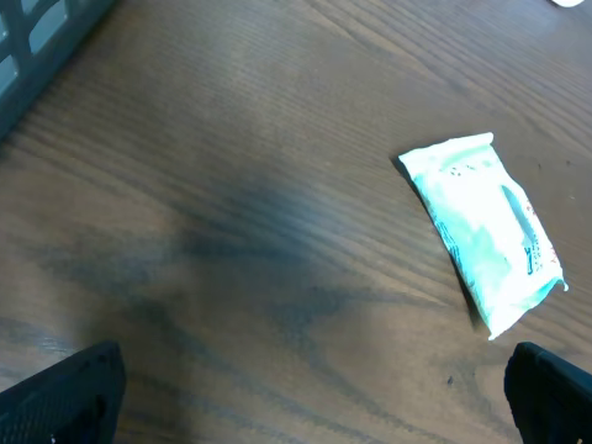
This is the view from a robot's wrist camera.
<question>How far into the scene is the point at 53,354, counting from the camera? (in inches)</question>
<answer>Around 6.4 in</answer>
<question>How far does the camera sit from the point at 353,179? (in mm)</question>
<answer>Around 247 mm</answer>
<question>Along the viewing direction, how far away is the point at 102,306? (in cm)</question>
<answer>Around 17.5 cm</answer>
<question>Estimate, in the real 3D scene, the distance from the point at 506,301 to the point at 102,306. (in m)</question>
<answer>Around 0.214 m</answer>
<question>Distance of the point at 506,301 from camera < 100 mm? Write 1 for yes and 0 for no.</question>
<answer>0</answer>
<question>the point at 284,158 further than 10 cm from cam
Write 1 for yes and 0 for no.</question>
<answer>1</answer>
